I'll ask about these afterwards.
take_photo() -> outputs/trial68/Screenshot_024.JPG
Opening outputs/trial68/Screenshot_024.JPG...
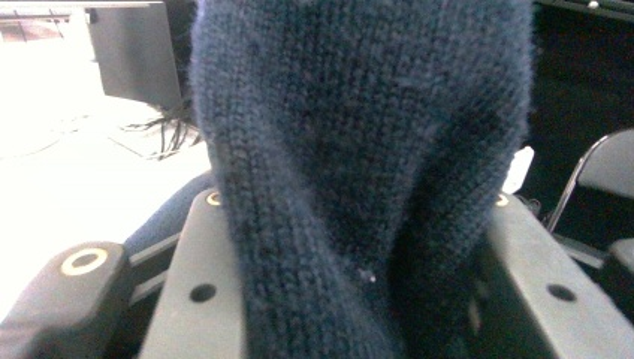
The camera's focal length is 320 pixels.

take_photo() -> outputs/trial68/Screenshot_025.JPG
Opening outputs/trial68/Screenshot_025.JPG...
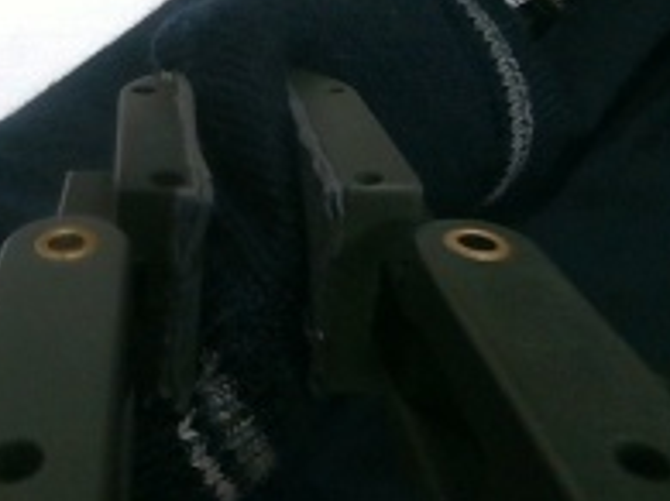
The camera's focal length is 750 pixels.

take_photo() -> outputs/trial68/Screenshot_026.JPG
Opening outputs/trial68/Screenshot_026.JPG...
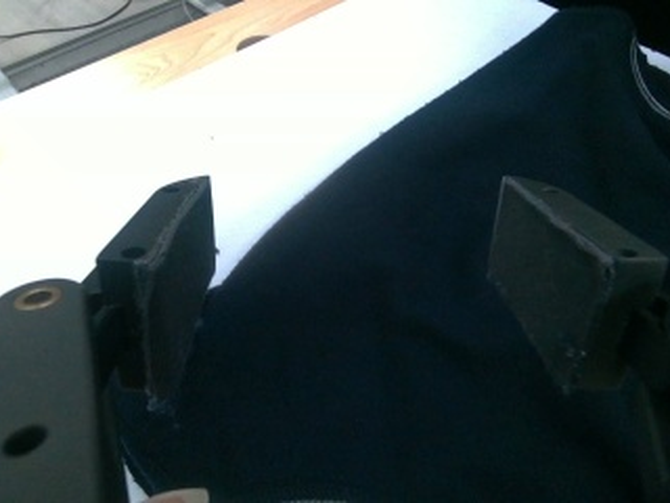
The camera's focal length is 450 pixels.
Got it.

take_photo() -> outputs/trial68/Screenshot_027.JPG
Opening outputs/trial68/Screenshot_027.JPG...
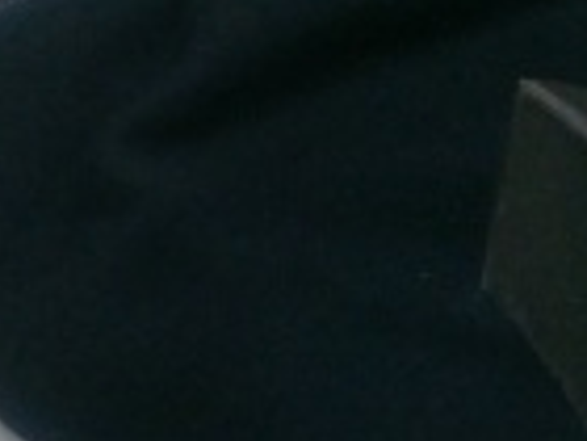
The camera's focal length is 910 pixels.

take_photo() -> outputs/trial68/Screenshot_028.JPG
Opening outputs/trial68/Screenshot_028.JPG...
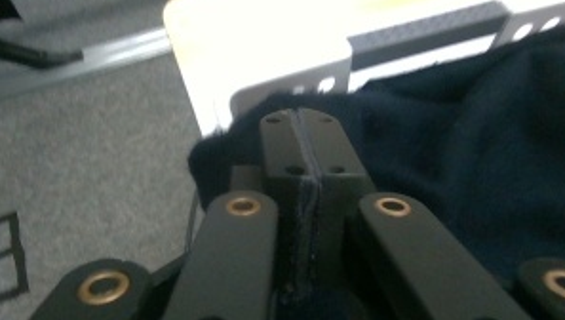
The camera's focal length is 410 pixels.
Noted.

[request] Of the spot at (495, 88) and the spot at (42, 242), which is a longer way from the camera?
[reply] spot at (42, 242)
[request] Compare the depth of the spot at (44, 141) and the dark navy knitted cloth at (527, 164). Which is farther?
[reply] spot at (44, 141)
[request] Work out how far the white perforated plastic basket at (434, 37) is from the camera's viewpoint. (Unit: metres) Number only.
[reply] 0.20
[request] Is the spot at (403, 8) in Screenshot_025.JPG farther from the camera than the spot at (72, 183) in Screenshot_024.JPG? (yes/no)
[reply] no
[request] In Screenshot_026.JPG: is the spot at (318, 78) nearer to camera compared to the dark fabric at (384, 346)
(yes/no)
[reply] no
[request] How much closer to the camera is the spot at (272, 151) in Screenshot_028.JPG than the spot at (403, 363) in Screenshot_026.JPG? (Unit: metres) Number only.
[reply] 0.12
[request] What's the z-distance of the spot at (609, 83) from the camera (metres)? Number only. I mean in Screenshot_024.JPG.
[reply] 0.92
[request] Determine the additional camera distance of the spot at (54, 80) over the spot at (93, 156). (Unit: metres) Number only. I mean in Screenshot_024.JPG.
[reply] 0.25
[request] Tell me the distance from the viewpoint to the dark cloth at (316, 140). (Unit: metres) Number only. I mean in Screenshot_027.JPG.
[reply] 0.22
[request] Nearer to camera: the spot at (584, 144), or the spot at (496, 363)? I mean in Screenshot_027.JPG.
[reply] spot at (584, 144)
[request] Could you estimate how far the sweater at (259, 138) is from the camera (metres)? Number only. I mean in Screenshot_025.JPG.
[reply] 0.11
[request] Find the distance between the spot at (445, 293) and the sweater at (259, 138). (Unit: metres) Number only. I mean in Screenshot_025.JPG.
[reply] 0.04
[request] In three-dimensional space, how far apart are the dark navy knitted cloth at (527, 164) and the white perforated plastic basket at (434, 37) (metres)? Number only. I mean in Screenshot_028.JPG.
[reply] 0.07
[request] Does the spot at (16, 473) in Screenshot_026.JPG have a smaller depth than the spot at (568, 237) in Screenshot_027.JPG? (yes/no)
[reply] yes
